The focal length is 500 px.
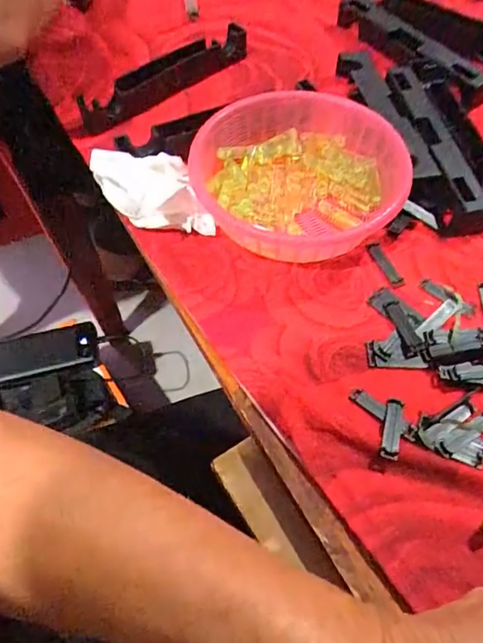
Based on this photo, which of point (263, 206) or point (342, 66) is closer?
point (263, 206)

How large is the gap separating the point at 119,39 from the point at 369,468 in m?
0.558

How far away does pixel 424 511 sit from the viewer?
30.2 cm

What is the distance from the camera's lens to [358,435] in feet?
1.058

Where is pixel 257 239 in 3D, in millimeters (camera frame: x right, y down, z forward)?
(12, -59, 359)

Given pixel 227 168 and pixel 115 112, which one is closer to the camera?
pixel 227 168

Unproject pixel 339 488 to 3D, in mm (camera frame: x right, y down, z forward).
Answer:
(61, 103, 308)

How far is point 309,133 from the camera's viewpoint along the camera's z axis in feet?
1.468

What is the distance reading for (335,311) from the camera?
0.373 meters

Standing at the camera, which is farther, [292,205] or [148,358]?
[148,358]

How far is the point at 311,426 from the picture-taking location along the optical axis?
1.066 ft

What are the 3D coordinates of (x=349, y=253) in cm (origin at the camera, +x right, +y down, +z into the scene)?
(8.6, -5.4, 39.6)

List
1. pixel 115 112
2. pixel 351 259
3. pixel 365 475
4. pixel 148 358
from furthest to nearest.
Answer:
pixel 148 358 → pixel 115 112 → pixel 351 259 → pixel 365 475

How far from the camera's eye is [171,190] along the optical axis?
0.369 metres

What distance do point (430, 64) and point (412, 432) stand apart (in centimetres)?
38.6

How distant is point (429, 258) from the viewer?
40.2cm

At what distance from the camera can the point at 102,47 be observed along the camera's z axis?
0.588m

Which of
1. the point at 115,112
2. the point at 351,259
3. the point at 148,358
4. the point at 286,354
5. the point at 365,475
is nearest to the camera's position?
the point at 365,475

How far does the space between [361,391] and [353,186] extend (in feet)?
0.617

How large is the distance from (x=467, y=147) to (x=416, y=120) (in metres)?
0.053

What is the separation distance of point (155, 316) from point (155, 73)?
532 mm

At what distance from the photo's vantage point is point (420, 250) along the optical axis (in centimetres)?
40.7

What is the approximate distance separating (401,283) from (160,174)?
0.202m
